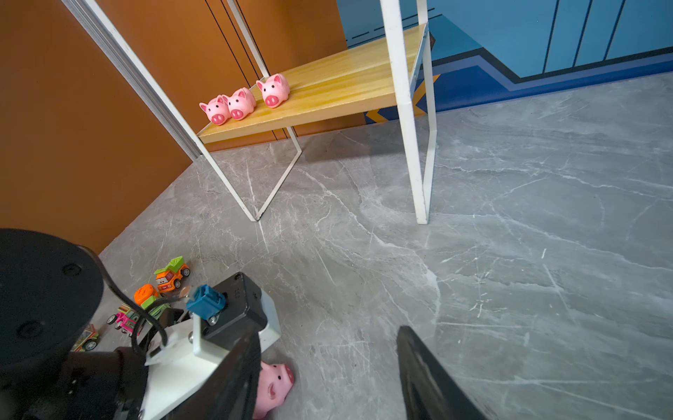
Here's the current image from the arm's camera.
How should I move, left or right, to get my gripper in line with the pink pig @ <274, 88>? left
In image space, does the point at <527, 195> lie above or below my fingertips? above
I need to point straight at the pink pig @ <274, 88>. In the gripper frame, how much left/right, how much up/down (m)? left 0.059 m / up 0.075 m
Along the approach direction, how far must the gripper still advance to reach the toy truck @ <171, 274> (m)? 0.221 m
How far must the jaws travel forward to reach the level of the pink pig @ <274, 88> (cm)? 24.5 cm
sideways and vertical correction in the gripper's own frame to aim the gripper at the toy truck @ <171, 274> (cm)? left 23.9 cm / down 17.1 cm
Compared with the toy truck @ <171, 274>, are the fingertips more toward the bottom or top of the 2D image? bottom
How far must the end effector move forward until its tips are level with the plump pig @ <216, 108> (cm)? 27.4 cm
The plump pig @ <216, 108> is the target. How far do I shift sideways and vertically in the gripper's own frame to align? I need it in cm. left 14.5 cm / up 5.0 cm
